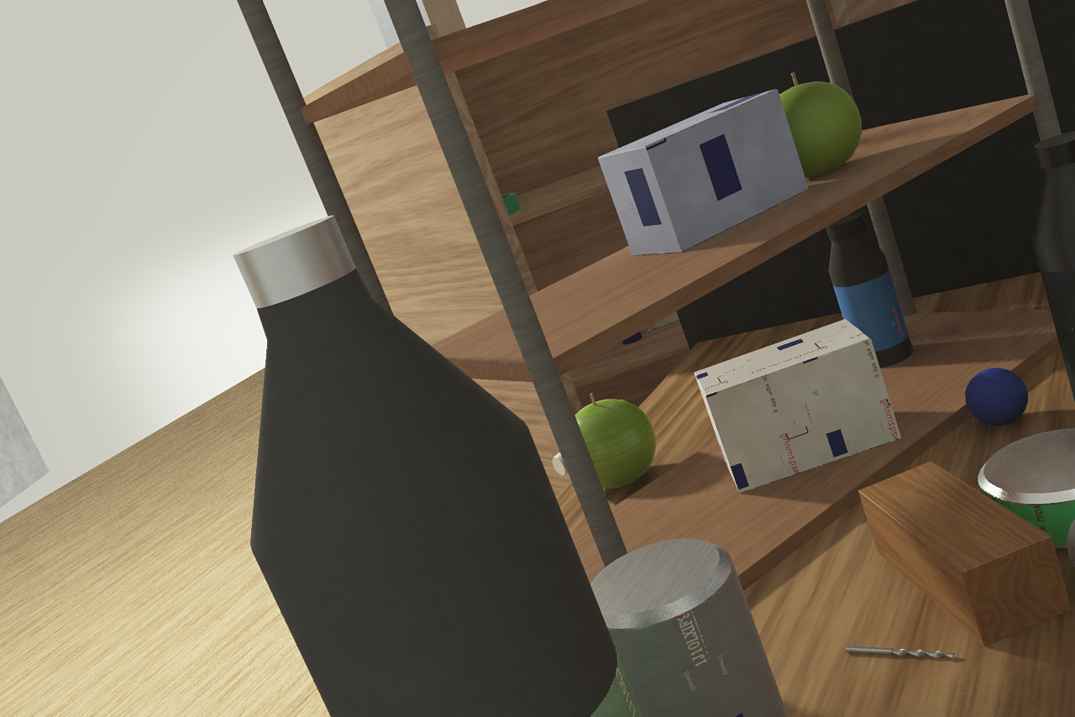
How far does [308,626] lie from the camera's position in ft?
0.970

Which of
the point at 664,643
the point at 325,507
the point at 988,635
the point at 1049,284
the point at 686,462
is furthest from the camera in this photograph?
the point at 686,462

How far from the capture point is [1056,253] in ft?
2.135

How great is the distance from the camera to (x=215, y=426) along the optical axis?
16.870ft

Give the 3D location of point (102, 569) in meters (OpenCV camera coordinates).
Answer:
(-1.421, 0.689, 3.524)

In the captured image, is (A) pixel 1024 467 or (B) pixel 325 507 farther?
(A) pixel 1024 467

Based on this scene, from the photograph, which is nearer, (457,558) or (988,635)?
(457,558)

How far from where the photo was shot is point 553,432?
58.5 cm

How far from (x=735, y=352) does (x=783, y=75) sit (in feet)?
0.917

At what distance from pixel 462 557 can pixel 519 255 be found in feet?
3.104

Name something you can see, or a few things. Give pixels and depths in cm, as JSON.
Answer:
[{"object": "bottle", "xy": [867, 290], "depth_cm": 87.8}, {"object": "block", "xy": [966, 552], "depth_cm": 53.0}]

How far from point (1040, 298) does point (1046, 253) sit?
12.42 inches

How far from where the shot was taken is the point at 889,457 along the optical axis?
2.406ft

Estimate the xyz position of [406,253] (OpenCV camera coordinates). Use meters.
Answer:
(-0.173, -0.138, 1.430)

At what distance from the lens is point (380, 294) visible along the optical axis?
0.715 meters

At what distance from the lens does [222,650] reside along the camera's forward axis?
2.514m

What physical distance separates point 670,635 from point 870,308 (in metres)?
0.532

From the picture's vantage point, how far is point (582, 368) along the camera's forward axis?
5.379 feet
